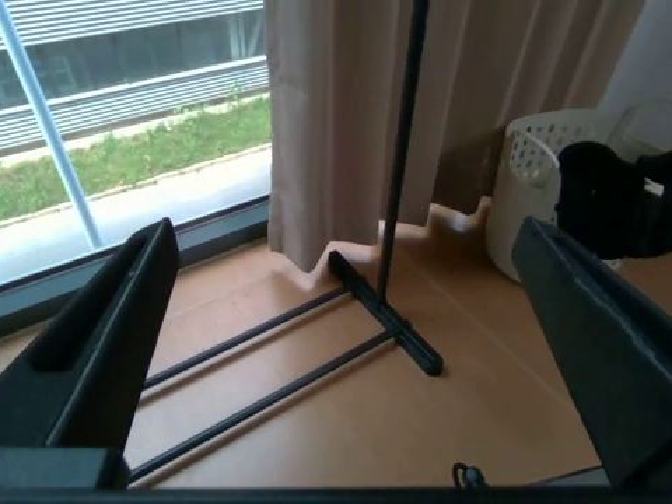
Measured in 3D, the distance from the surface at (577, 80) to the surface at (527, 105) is 0.234 metres.
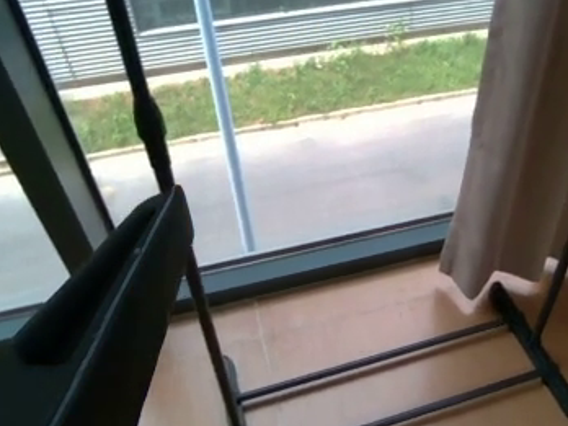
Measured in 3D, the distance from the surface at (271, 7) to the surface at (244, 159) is 0.378 metres.
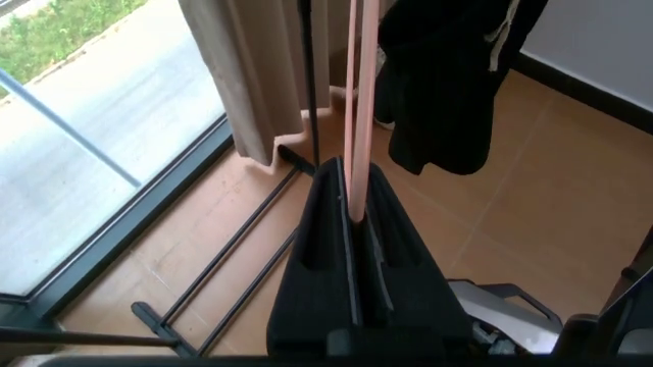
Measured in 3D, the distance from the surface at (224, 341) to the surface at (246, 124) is 0.690 metres.
